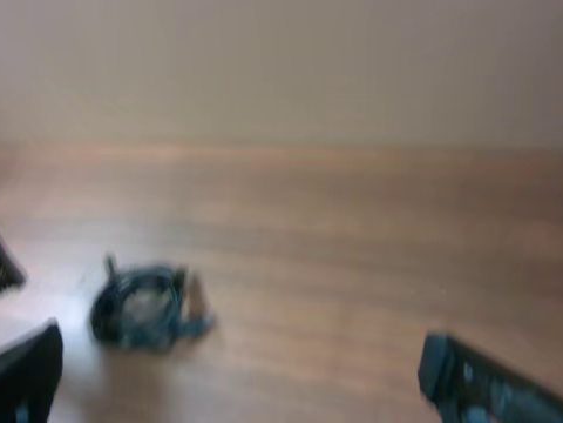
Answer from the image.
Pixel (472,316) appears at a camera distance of 45.2 cm.
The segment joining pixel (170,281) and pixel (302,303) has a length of 17.4 cm.
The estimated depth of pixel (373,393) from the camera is 40.5 cm.
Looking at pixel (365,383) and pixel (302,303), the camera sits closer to pixel (365,383).
